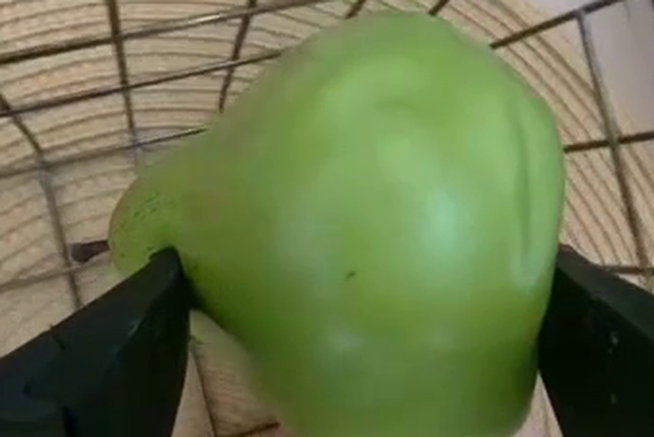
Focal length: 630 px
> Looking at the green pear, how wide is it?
2.4 inches
